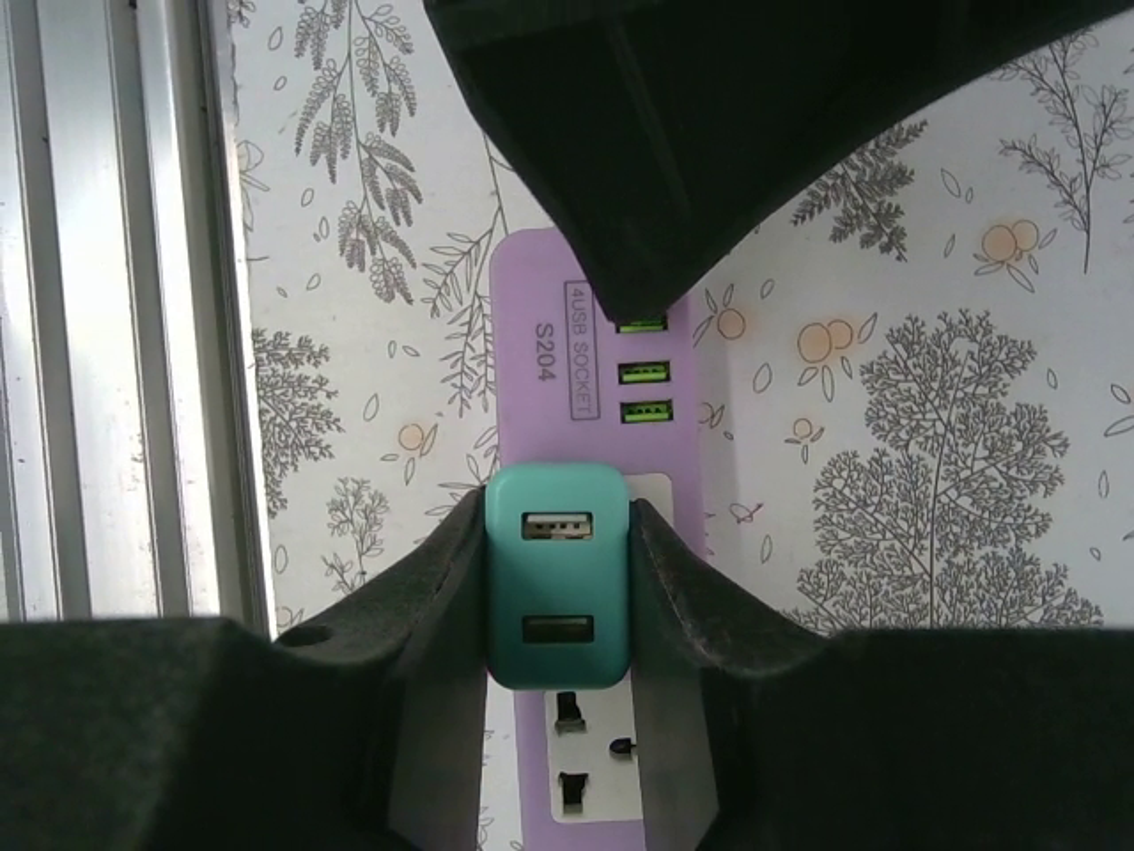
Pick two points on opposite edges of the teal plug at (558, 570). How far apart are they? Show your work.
Real size ≈ 3.9 cm
Edges: (558, 463), (558, 690)
Apparent size = 690 − 463 = 227 px
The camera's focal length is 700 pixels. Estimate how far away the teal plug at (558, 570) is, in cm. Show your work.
Depth = focal length × real size / apparent size = 700 × 3.9 / 227 = 12.0 cm
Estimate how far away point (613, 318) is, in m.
0.156
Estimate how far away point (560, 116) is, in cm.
10.5
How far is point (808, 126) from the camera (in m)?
0.105
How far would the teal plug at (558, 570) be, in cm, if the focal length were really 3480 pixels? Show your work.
Depth = focal length × real size / apparent size = 3480 × 3.9 / 227 = 59.8 cm
